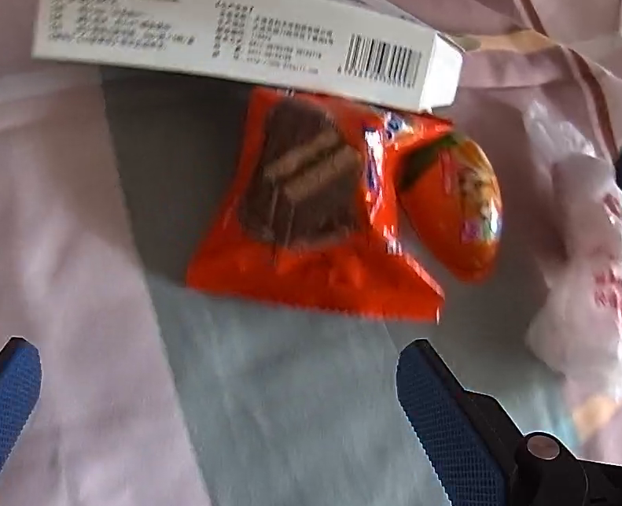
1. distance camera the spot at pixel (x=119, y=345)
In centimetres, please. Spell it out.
Fourteen centimetres
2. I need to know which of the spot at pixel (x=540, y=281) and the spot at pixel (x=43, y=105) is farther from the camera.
The spot at pixel (x=540, y=281)
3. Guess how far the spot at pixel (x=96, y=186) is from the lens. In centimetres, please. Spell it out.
Fifteen centimetres
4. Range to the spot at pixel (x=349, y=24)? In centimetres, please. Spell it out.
Fifteen centimetres
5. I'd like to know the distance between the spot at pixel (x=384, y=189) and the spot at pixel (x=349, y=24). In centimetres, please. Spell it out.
Six centimetres
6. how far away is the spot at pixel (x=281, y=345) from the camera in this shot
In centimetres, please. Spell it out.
Sixteen centimetres
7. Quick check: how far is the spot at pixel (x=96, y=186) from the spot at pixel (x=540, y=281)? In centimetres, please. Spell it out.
Twenty centimetres
